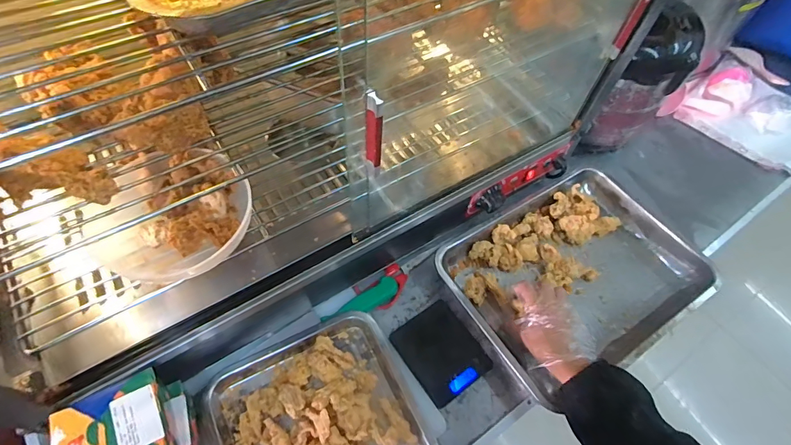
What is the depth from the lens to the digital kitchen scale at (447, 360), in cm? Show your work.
Edges: (413, 316), (466, 388)
Physical span parallel to the image plane ≈ 13.3 cm
Span in pixels = √((466 - 413)² + (388 - 316)²) = 89 px
Focal length ≈ 400 px
Depth = focal length × physical span / span in pixels = 400 × 13.3 / 89 = 59.8 cm
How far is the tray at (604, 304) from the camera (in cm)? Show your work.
Edges: (502, 360), (674, 232)
Physical span parallel to the image plane ≈ 34.8 cm
Span in pixels = √((674 - 502)² + (360 - 232)²) = 214 px
Depth = focal length × physical span / span in pixels = 400 × 34.8 / 214 = 65.0 cm
